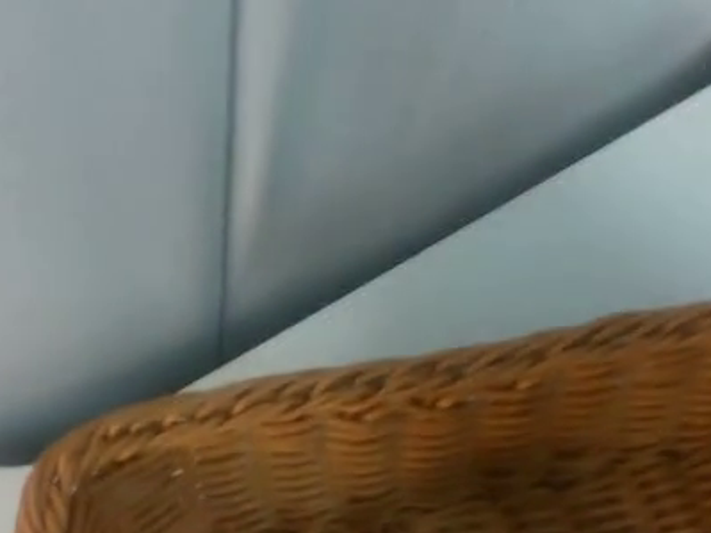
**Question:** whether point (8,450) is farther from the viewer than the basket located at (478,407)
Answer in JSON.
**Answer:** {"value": true}

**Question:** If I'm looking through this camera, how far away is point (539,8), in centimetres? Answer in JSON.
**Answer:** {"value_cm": 38.0}

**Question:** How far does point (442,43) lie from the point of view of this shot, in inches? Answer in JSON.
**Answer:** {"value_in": 14.0}

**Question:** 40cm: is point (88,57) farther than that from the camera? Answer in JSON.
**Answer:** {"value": false}

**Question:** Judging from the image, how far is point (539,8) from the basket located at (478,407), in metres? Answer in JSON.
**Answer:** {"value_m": 0.142}

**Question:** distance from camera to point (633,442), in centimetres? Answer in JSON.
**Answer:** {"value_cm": 36.6}

